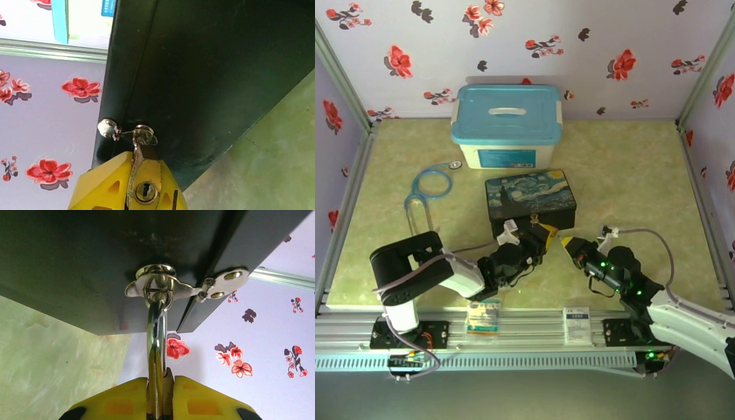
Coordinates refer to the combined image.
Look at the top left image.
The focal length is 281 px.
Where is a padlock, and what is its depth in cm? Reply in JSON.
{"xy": [144, 191], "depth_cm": 11.6}
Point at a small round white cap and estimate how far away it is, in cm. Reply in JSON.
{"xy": [106, 127], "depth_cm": 17.2}
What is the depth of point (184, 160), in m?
0.21
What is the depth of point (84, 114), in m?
0.85
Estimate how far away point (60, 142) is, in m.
0.81
